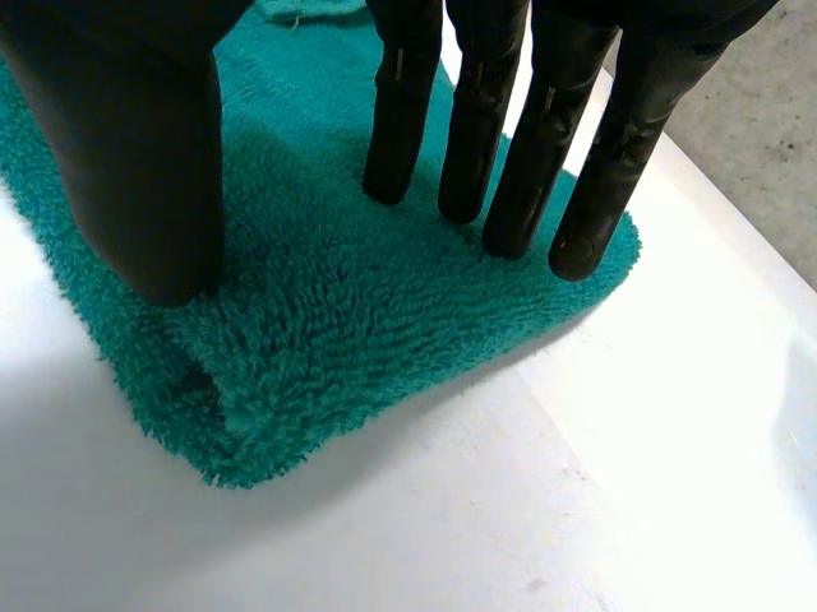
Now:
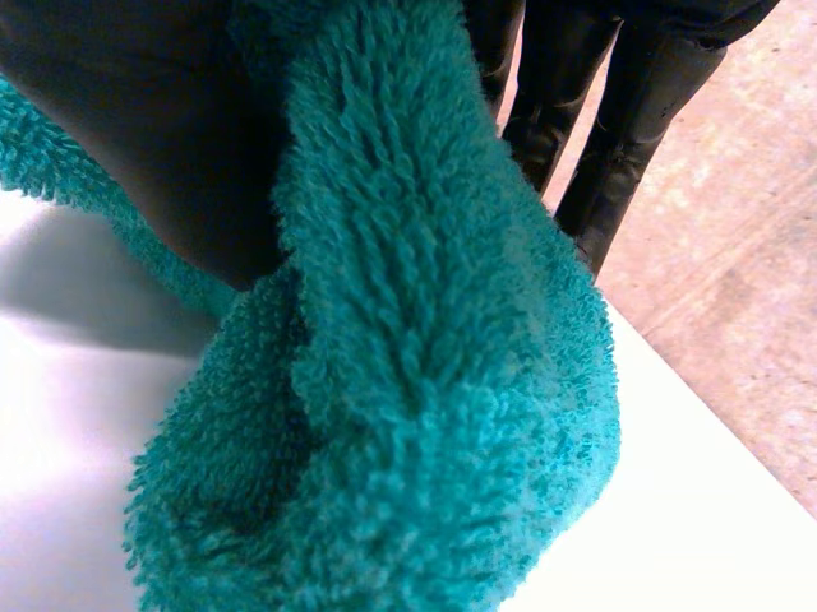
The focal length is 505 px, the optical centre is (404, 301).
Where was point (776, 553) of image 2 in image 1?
[681, 213]
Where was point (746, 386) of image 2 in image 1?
[699, 108]
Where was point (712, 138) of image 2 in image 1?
out of view
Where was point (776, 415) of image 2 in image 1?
[722, 129]
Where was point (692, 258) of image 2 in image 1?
out of view
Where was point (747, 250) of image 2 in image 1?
out of view
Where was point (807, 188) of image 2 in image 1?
out of view
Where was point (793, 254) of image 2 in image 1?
out of view
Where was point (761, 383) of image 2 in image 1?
[713, 102]
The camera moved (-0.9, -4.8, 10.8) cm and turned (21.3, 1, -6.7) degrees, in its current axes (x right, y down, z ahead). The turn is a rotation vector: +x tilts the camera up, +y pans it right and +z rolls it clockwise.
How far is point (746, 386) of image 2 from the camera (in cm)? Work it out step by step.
In image 1: (699, 108)
Lens distortion: small
Without the rotation = (699, 108) rotated by (-21.3, -1, 6.7) degrees = (680, 337)
Disparity in x = 680 - 746 = -66 px
Pixels from centre = 680 - 404 = 276 px
Depth = (focal length · move right - pixels from centre · move ahead) / disparity = (505 · (-0.9) - 276 · 10.8) / (-66) = (-454.5 - 2980.8) / (-66) = -3435.3 / (-66) = 52.1 cm
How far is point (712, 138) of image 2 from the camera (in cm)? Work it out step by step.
In image 1: out of view, so can't triangulate
Depth by eye ≈ 57.9 cm
